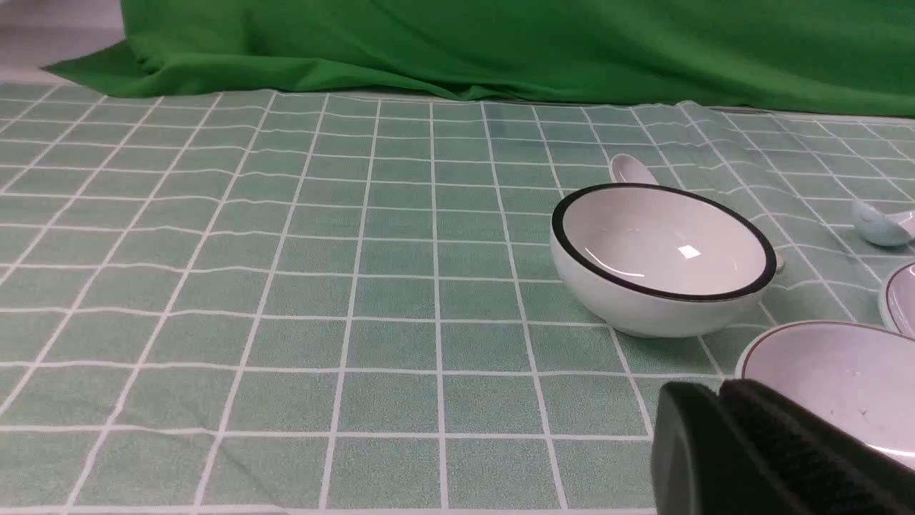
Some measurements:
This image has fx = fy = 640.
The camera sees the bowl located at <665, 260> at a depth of three hundred seventy-six millimetres.
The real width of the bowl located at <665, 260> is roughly one hundred nine millimetres.
